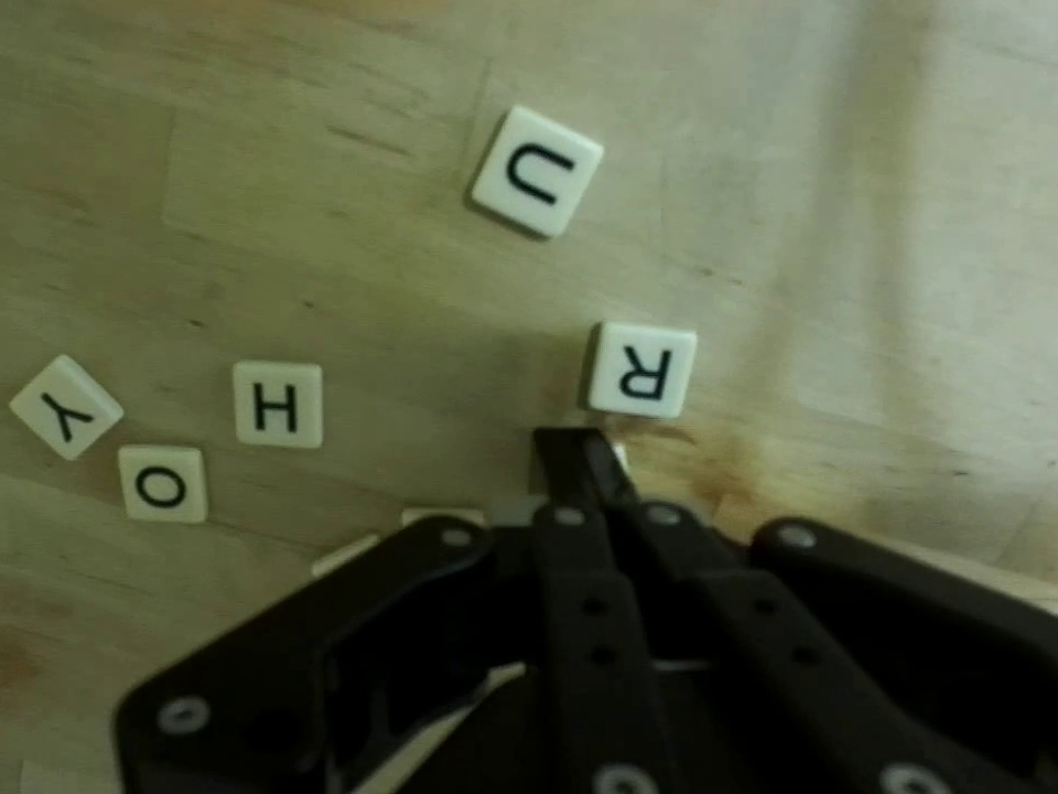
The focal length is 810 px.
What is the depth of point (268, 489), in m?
0.19
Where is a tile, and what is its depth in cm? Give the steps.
Position in the image: (541, 161)
Edges: (513, 220), (559, 125)
Span in the image = √((559 - 513)² + (220 - 125)²) = 106 px
Actual span ≈ 1.9 cm
Depth = focal length × actual span / span in the image = 810 × 1.9 / 106 = 14.5 cm
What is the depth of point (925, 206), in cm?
14.8
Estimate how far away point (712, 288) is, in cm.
15.8
